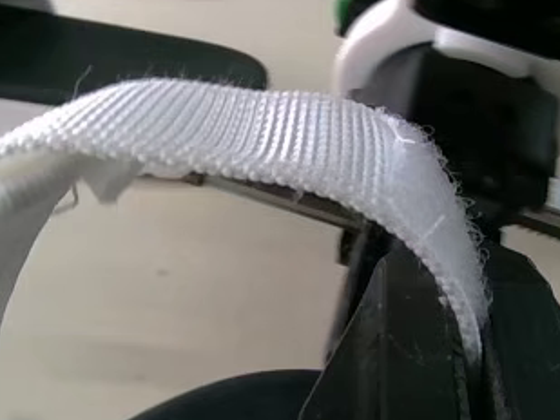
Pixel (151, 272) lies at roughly 23.4 cm from the camera.
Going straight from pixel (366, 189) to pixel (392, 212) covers 0.3 cm.
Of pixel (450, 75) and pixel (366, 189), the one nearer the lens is pixel (366, 189).
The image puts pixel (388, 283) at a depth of 7.4 cm.
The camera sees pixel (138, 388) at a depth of 19.6 cm.
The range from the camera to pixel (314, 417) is 6.3 cm.
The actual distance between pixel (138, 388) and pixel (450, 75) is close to 11.6 cm.
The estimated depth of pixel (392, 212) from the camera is 6.9 cm.
